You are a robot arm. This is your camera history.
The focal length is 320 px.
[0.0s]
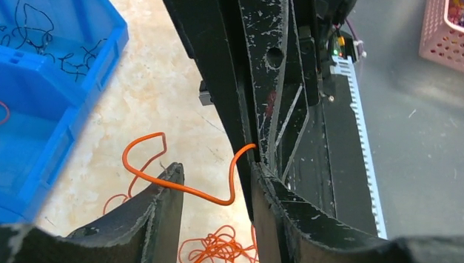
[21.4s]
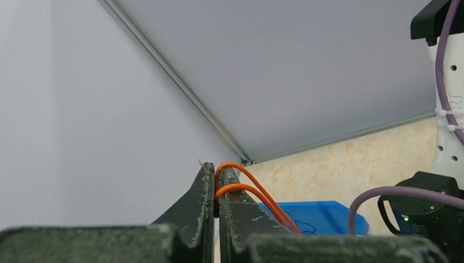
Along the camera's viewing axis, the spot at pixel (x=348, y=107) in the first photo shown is 52.1 cm out.
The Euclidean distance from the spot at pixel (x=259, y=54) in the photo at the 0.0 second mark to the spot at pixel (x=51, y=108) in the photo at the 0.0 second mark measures 36.5 cm.
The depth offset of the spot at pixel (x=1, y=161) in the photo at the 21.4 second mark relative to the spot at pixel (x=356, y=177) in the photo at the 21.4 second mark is -21.4 cm.
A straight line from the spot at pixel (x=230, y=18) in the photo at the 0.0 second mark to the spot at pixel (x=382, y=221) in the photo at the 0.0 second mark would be 38.9 cm long.
